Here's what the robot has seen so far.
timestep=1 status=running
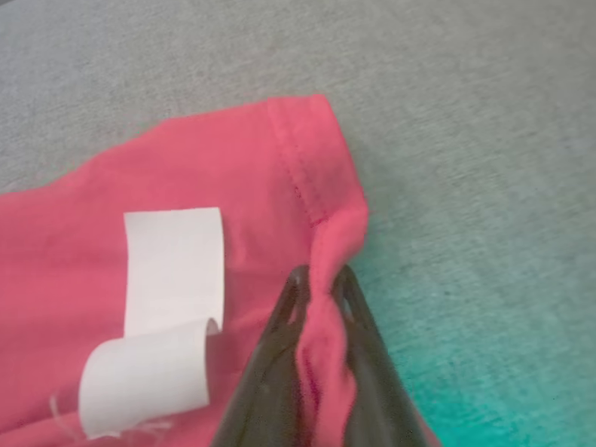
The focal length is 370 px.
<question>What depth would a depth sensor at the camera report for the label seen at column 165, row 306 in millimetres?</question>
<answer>That's 97 mm.</answer>
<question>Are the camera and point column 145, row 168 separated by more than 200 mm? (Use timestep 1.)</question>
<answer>no</answer>
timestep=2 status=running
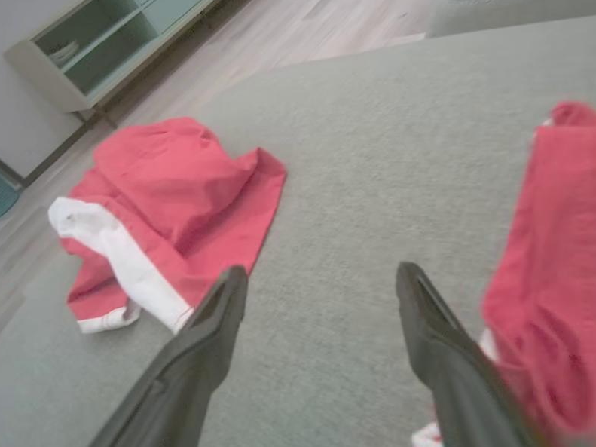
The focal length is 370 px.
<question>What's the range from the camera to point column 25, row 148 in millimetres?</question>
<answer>Close to 1907 mm.</answer>
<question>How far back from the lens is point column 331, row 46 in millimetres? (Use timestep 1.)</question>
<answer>Estimated at 152 mm.</answer>
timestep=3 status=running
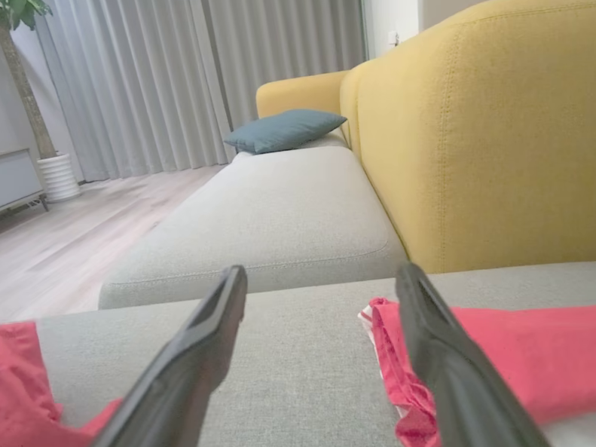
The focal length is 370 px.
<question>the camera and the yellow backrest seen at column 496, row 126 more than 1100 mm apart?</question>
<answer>no</answer>
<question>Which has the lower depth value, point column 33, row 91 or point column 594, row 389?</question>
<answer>Should be point column 594, row 389.</answer>
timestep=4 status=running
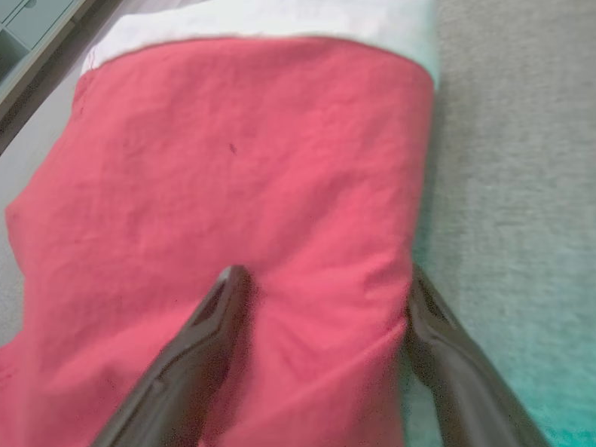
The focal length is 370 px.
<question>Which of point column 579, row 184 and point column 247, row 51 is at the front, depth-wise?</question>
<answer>Point column 579, row 184, it seems.</answer>
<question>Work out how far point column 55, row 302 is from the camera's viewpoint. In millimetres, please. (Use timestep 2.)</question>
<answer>335 mm or so.</answer>
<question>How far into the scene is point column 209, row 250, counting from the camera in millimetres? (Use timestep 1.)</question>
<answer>Around 102 mm.</answer>
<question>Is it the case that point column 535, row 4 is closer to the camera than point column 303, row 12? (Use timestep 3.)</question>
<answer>yes</answer>
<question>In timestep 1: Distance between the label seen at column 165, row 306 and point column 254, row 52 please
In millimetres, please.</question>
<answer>It's about 109 mm.</answer>
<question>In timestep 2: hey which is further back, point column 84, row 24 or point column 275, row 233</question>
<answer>Point column 84, row 24 is the farther one.</answer>
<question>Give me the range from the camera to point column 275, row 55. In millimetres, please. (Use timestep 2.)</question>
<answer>The depth is 1582 mm.</answer>
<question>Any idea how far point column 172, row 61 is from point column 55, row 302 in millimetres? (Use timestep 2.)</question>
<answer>Roughly 2269 mm.</answer>
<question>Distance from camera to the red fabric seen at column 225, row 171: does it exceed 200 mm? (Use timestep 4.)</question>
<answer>no</answer>
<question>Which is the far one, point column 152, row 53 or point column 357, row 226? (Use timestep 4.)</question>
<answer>Point column 152, row 53 sits farther back.</answer>
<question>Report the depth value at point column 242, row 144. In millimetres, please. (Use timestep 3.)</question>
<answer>That's 1800 mm.</answer>
